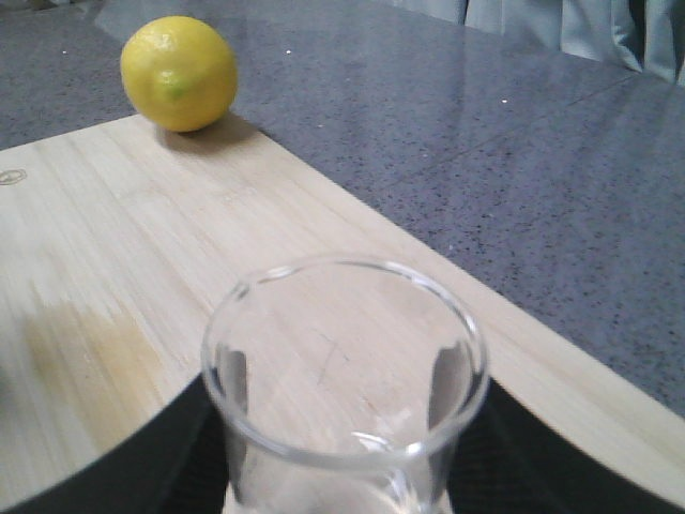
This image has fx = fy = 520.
### depth of the spot at pixel (198, 171)
A: 11.5 in
B: 25.1 in
C: 5.2 in
A

### Which one is farther, camera-wise: the spot at pixel (52, 222) or the spot at pixel (599, 452)?
A: the spot at pixel (599, 452)
B: the spot at pixel (52, 222)
B

### Give an estimate of the distance between the spot at pixel (423, 475) and the spot at pixel (52, 222).
A: 9.2 in
B: 4.5 in
C: 6.4 in
A

### Please report the distance between the lens and the spot at pixel (223, 123).
A: 8.4 in
B: 13.4 in
B

